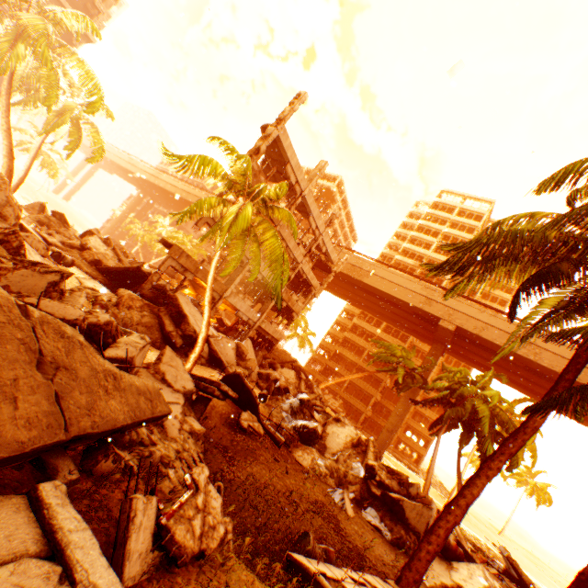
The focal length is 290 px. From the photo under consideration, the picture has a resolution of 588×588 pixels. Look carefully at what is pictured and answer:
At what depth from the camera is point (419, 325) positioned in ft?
127

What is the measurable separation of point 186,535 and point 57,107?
31155 millimetres

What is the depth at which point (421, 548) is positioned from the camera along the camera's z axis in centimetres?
734

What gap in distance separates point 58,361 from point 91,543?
211 centimetres

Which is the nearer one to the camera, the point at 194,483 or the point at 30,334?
the point at 30,334

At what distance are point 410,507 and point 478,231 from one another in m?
56.3

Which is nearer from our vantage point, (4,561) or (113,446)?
(4,561)

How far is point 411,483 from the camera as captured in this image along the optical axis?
40.9 feet

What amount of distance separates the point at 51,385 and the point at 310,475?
10187 millimetres

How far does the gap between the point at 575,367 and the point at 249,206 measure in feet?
32.9

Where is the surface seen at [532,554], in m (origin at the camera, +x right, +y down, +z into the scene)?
(42.62, 46.57, 52.56)

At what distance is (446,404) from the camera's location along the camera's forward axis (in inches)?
1036

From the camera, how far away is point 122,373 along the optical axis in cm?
487

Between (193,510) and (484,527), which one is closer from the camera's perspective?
(193,510)

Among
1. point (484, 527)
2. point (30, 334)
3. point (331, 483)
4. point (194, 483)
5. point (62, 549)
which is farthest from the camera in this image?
point (484, 527)

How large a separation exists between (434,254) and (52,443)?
58849mm

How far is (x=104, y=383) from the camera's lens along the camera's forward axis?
14.3ft

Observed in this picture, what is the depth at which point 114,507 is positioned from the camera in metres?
3.69

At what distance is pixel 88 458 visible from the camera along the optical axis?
4027 mm

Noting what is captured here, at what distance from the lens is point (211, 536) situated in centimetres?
393

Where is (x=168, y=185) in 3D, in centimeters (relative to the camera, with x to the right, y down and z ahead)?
(-2617, -2272, 6134)

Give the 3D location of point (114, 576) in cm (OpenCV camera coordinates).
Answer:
(-164, 258, 268)

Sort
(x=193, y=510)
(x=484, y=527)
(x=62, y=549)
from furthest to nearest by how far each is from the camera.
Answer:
(x=484, y=527), (x=193, y=510), (x=62, y=549)
